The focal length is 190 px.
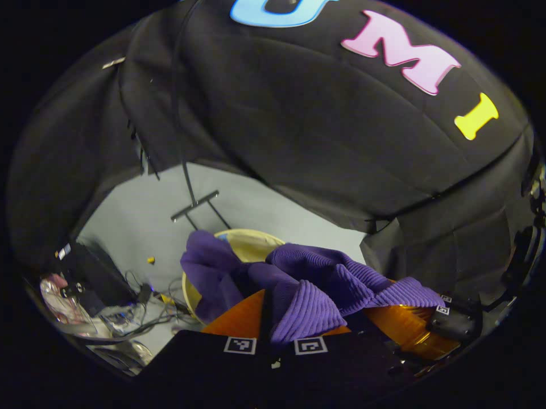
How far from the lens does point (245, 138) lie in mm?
760

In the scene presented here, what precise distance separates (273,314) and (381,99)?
2.159 ft

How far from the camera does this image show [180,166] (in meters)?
1.058

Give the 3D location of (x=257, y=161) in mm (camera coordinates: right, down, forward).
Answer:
(-78, -247, 884)

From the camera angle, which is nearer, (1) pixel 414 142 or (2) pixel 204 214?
(1) pixel 414 142

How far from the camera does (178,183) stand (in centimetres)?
101.0

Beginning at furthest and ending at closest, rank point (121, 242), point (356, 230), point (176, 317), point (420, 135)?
point (356, 230) > point (121, 242) > point (176, 317) > point (420, 135)

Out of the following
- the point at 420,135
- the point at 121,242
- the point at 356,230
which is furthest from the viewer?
the point at 356,230

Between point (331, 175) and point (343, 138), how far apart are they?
21.6 centimetres

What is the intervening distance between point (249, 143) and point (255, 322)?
2.649 feet

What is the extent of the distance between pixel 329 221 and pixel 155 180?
3.729ft

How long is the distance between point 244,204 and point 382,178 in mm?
722

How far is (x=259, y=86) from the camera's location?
1.636 ft

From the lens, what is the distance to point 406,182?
0.565 meters

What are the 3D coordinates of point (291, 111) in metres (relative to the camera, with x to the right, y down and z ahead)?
(0.066, -0.385, 0.578)

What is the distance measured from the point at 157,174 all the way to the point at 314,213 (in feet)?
3.412

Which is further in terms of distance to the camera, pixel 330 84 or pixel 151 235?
pixel 151 235

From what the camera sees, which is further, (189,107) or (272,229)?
(272,229)

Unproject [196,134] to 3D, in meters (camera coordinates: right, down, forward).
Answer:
(-0.379, -0.396, 0.784)

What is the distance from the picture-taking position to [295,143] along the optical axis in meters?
0.706

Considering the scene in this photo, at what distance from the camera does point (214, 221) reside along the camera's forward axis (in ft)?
3.091

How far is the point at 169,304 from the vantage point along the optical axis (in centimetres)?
65.8

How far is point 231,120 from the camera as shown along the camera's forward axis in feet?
2.229
